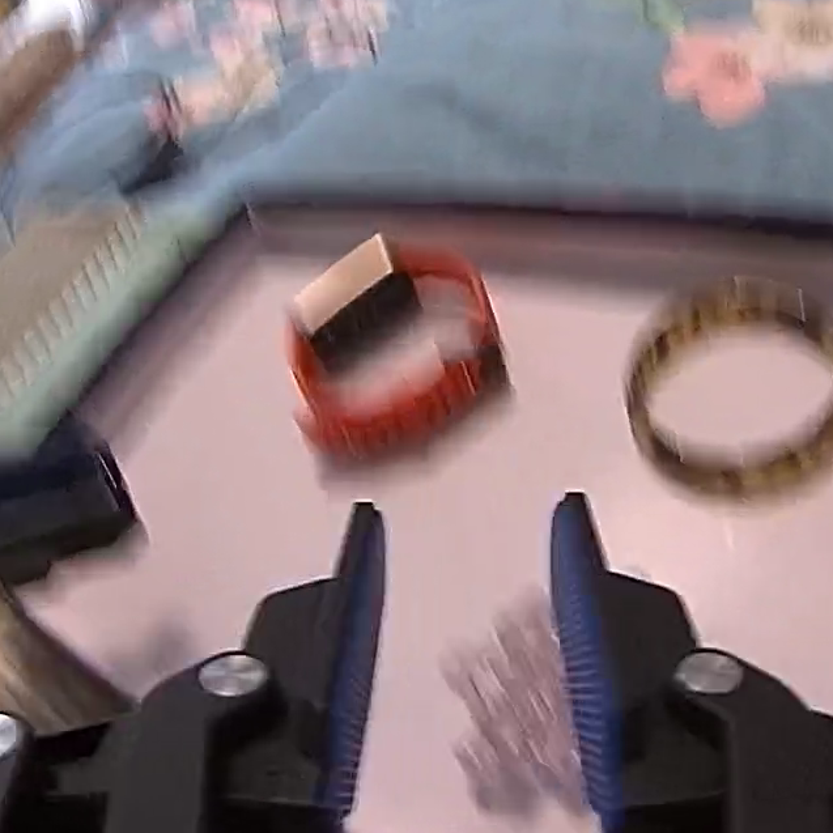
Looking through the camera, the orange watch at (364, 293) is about 10.4 in away.
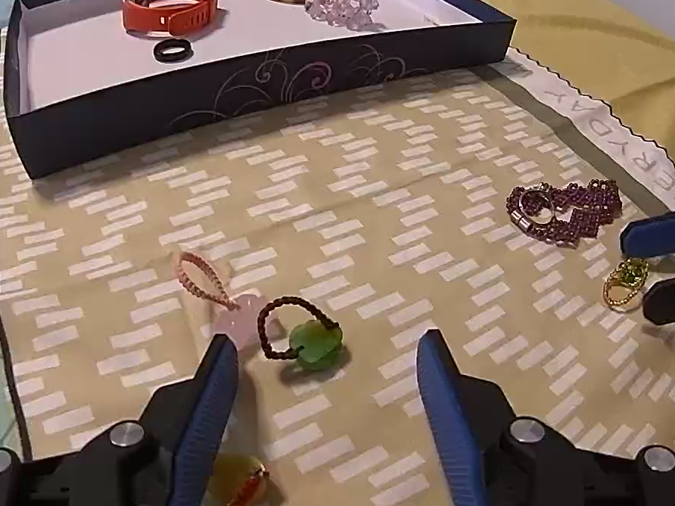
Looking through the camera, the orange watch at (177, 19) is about 10.0 in away.
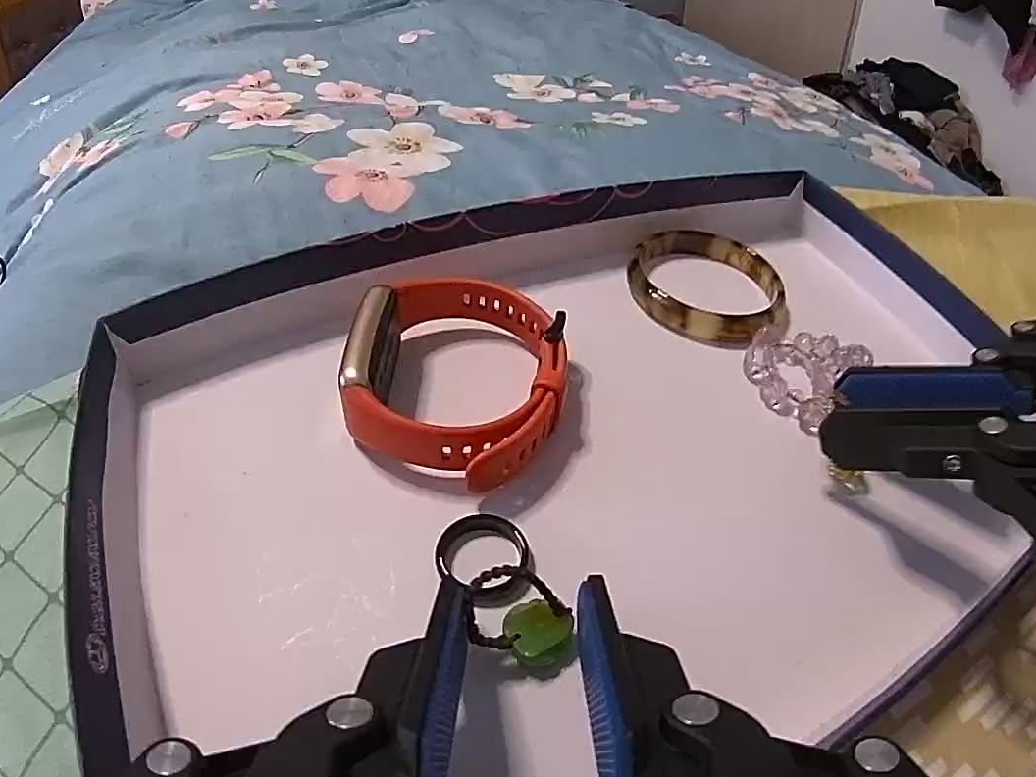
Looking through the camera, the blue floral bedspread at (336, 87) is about 23.0 in away.
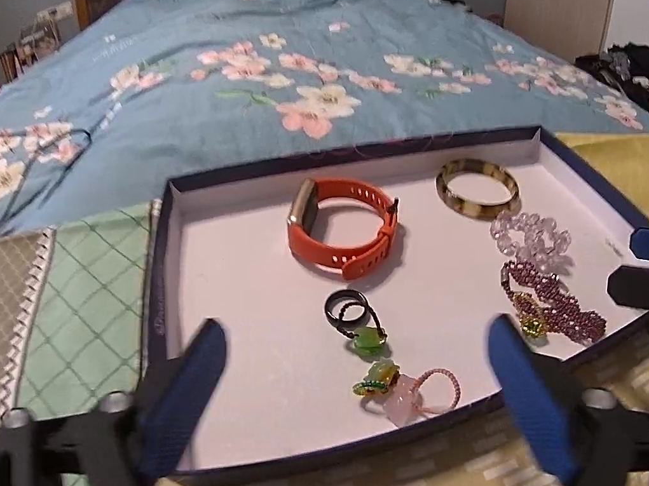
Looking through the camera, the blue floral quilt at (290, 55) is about 29.0 in away.
